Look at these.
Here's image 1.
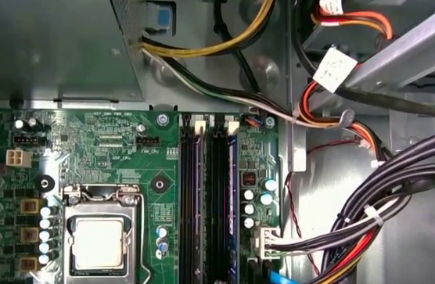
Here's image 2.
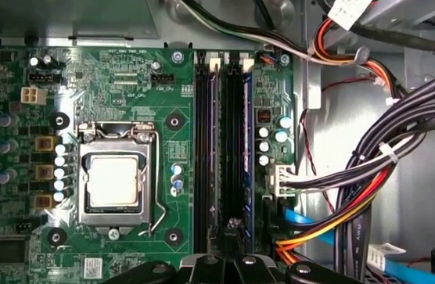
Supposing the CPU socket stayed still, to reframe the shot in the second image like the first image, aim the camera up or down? Up.
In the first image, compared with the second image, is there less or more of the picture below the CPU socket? Less.
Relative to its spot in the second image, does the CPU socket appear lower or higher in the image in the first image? Lower.
